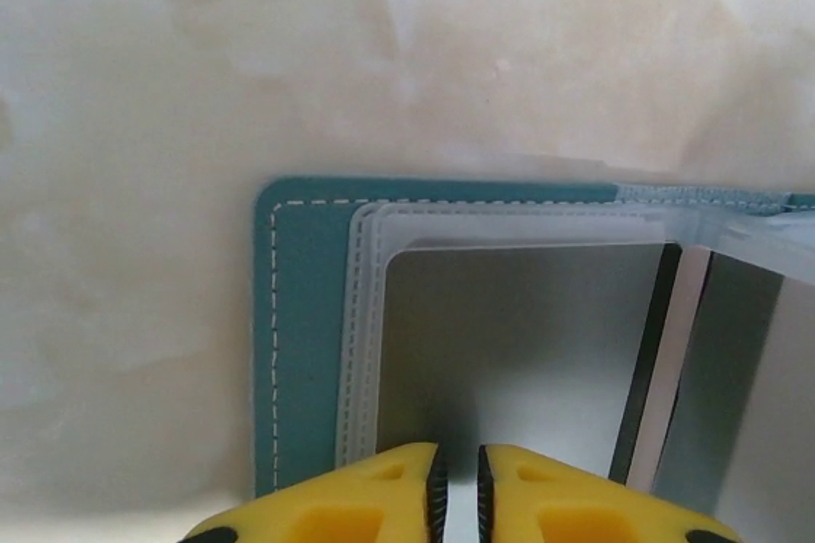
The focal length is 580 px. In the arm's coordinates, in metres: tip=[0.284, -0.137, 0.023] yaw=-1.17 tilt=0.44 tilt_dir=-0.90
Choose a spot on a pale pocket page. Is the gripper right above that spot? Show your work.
Pale pocket page: at (508, 329)
Spot straight below the gripper: (450, 454)
Gap right in the image ≈ 0.010 m
Gap up in the image ≈ 0.022 m
Image right, in the arm's axes = (cos(yaw), sin(yaw)) = (cos(-1.17), sin(-1.17)) = (0.390, -0.921)
Image up, in the arm's axes = (-sin(yaw), cos(yaw)) = (0.921, 0.390)
Move = gap right · image right + gap up · image up = 0.010 · (0.390, -0.921) + 0.022 · (0.921, 0.390) = (0.024, -0.001) m
Goal = tip + move = (0.284, -0.137) + (0.024, -0.001) = (0.308, -0.138) m
Length of the move = √(0.024² + (-0.001)²) = 0.024 m
Lined up (within 0.02 m)? 0.024 ≥ 0.02, so no
